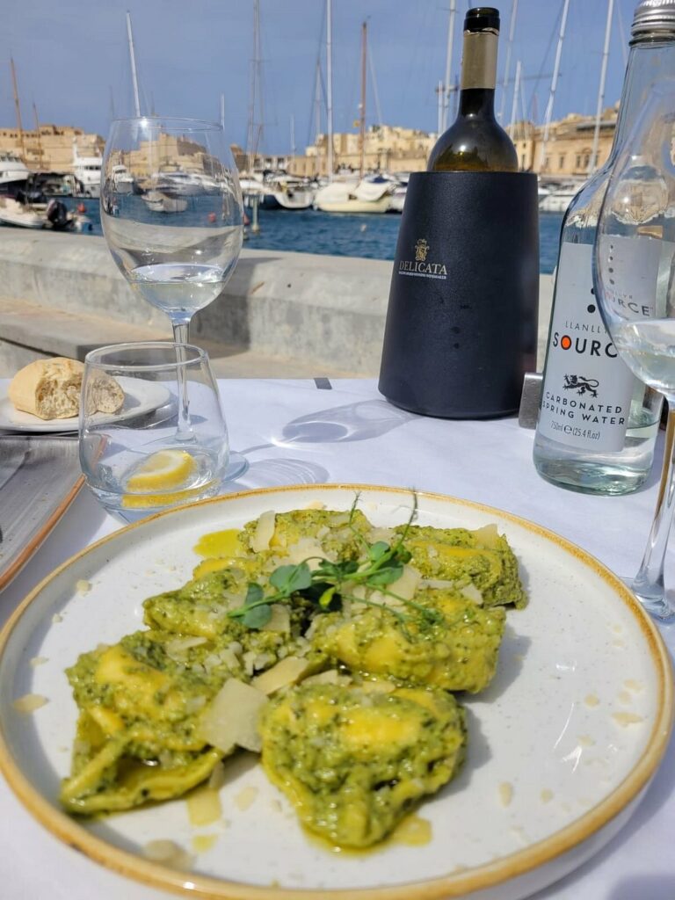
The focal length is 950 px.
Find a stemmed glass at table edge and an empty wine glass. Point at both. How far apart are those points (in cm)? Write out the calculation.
Stemmed glass at table edge: at (235, 221), depth: about 57.4 cm
Empty wine glass: at (174, 221), depth: about 57.0 cm
Gap in the image plane: about 3.6 cm
Depth gap = 57.4 - 57.0 = 0.4 cm
Total distance = sqrt(gap in the image plane^2 + depth gap^2) = sqrt(3.6^2 + 0.4^2) = 3.6 cm
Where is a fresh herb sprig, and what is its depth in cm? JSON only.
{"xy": [337, 582], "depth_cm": 38.8}
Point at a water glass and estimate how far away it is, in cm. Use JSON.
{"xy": [151, 427], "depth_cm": 54.2}
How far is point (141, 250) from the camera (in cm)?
57.4
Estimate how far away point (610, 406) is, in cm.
53.5
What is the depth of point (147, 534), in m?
0.450
